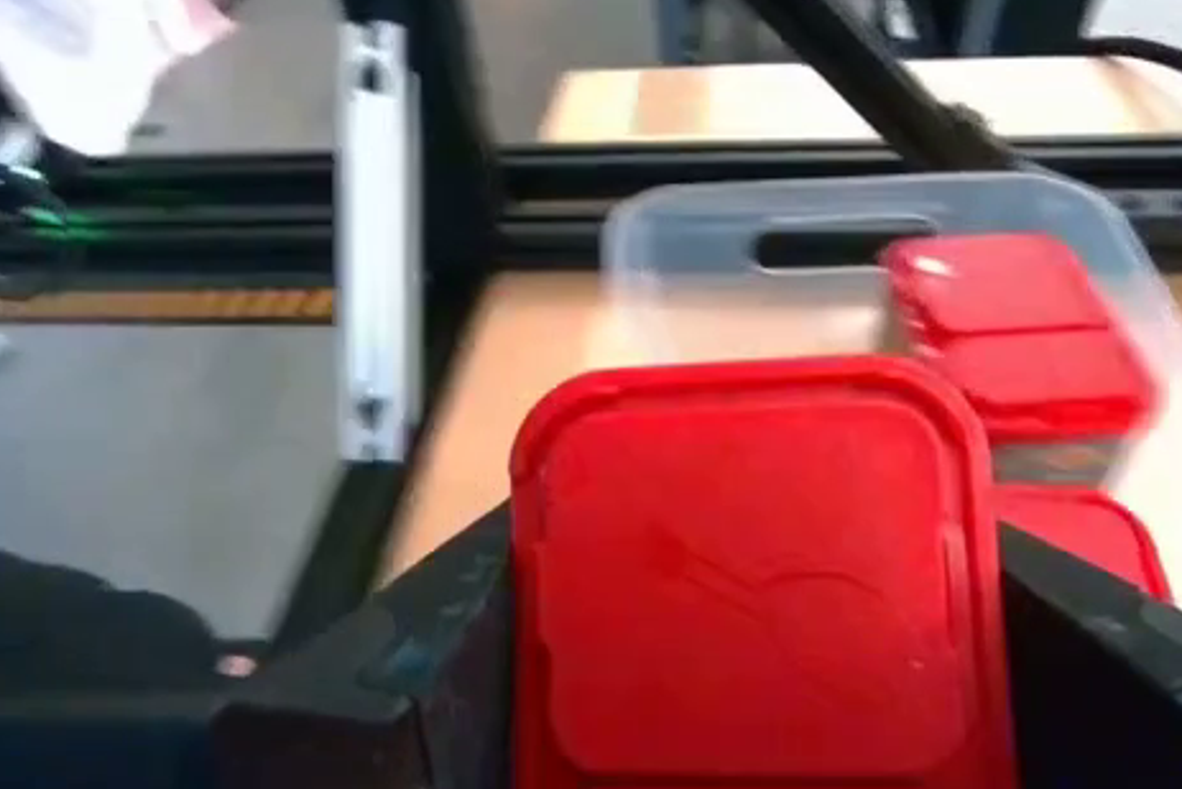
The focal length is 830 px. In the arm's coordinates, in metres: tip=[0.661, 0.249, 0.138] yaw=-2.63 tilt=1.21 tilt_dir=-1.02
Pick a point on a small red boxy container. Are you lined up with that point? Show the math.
Small red boxy container: pixel (759, 670)
Going straight down, the gripper lands at: (717, 539)
Gap right in the picture ≈ 0.002 m
Gap up in the picture ≈ -0.029 m
Picture right, in the arm's axes = (cos(yaw), sin(yaw)) = (cos(-2.63), sin(-2.63)) = (-0.872, -0.490)
Picture up, in the arm's axes = (-sin(yaw), cos(yaw)) = (0.490, -0.872)
Move = gap right * picture right + gap up * picture up = 0.002 * (-0.872, -0.490) + (-0.029) * (0.490, -0.872) = (-0.016, 0.024) m
Target = tip + move = (0.661, 0.249) + (-0.016, 0.024) = (0.645, 0.273) m
Distance to move = sqrt((-0.016)^2 + 0.024^2) = 0.029 m
Lined up (within 0.02 m)? 0.029 >= 0.02, so no
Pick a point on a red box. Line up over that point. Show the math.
Red box: pixel (1078, 517)
Going straight down, the gripper lands at: (717, 539)
Gap right in the picture ≈ 0.065 m
Gap up in the picture ≈ 0.029 m
Picture right, in the arm's axes = (cos(yaw), sin(yaw)) = (cos(-2.63), sin(-2.63)) = (-0.872, -0.490)
Picture up, in the arm's axes = (-sin(yaw), cos(yaw)) = (0.490, -0.872)
Move = gap right * picture right + gap up * picture up = 0.065 * (-0.872, -0.490) + 0.029 * (0.490, -0.872) = (-0.042, -0.057) m
Target = tip + move = (0.661, 0.249) + (-0.042, -0.057) = (0.619, 0.192) m
Distance to move = sqrt((-0.042)^2 + (-0.057)^2) = 0.071 m
Already lined up (within 0.02 m)? 0.071 >= 0.02, so no
